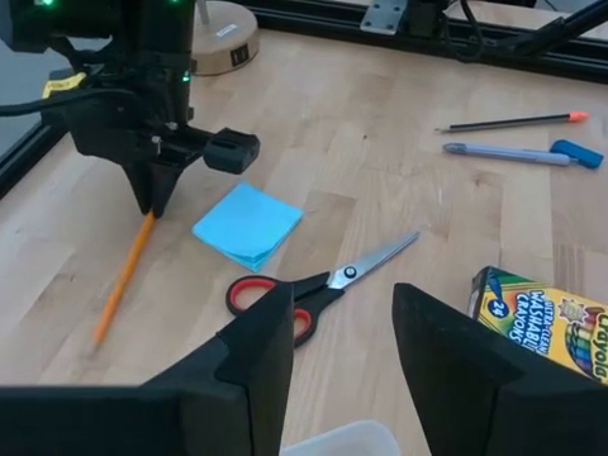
How much distance separates the camera from point (483, 265)?
A. 68 cm
B. 36 cm
C. 19 cm
D. 10 cm
B.
How far is point (386, 145) to point (437, 323)?
A. 40 cm
B. 13 cm
C. 23 cm
D. 69 cm
A.
Let me know the depth of point (437, 323).
A. 17 cm
B. 8 cm
B.
Of point (574, 205) and point (357, 57), which lies nearer to the camera?
A. point (574, 205)
B. point (357, 57)
A.
How long would a straight line from point (357, 57) to point (471, 143) be?
A. 21 cm
B. 160 cm
C. 41 cm
D. 81 cm
A.
Can you estimate how far point (574, 205) is from point (34, 356)?
A. 70 cm
B. 50 cm
B.
